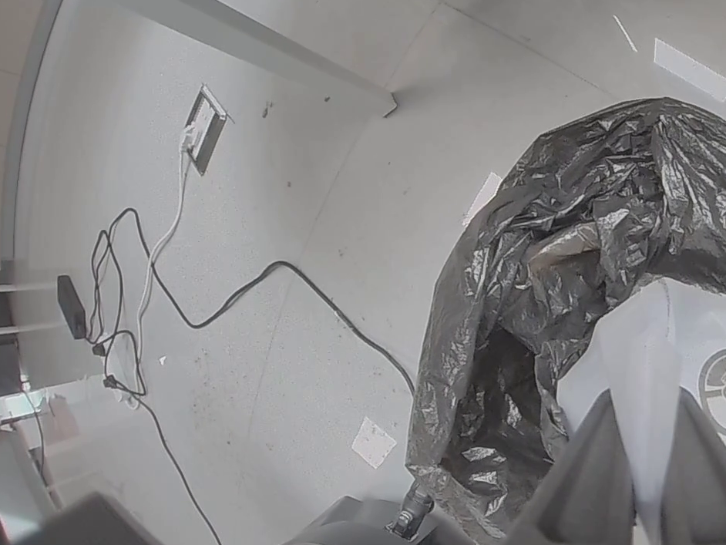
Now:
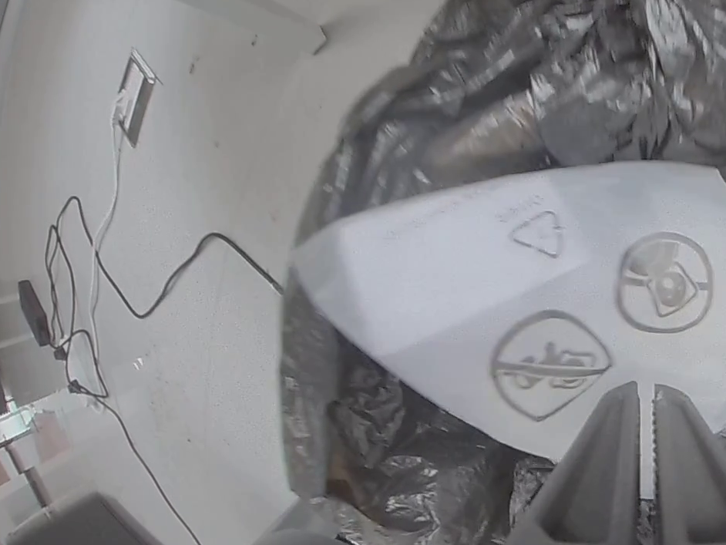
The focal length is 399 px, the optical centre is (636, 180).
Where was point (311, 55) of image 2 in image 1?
[382, 117]
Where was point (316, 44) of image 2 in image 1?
[387, 109]
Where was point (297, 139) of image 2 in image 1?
[367, 189]
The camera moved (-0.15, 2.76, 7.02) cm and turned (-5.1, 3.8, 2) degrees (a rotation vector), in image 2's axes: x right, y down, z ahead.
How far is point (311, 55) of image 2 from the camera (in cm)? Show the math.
In image 1: (382, 117)
Lens distortion: too large to triangulate
Depth ≈ 33.6 cm
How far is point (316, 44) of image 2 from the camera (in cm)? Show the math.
In image 1: (387, 109)
Lens distortion: too large to triangulate
Depth ≈ 32.4 cm
